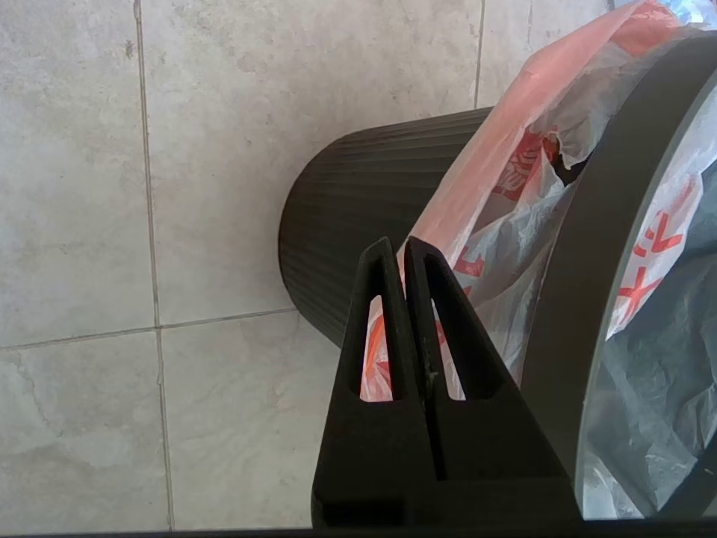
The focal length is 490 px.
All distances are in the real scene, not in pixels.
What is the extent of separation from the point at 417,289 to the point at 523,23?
493mm

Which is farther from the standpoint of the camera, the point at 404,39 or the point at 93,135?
the point at 404,39

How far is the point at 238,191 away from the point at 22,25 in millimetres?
165

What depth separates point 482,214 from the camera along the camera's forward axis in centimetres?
16.6

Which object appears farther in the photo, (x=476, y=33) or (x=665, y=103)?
(x=476, y=33)

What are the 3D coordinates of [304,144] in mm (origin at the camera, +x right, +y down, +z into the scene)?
(-44, -102, 399)

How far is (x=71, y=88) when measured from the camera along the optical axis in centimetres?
31.6

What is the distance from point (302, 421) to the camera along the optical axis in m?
0.449

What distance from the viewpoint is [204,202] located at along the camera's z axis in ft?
1.212

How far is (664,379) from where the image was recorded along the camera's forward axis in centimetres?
30.7

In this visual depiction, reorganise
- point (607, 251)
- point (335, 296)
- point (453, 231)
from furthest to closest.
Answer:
point (335, 296), point (453, 231), point (607, 251)

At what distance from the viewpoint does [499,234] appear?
0.161 meters

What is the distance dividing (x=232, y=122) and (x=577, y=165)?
0.279m

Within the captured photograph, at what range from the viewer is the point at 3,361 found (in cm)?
32.4

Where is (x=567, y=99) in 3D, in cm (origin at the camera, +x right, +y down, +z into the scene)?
(7.4, -6.0, 17.1)

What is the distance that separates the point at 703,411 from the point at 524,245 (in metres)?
0.227

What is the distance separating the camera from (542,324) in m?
0.139

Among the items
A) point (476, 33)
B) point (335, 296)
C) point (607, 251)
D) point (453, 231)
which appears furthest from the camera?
point (476, 33)

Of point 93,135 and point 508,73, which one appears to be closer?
point 93,135

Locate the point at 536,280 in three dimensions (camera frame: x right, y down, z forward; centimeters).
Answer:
(5.4, 0.3, 14.6)

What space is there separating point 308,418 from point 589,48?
376 millimetres

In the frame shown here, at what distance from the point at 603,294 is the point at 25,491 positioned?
402 millimetres

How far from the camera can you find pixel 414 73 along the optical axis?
0.438 meters
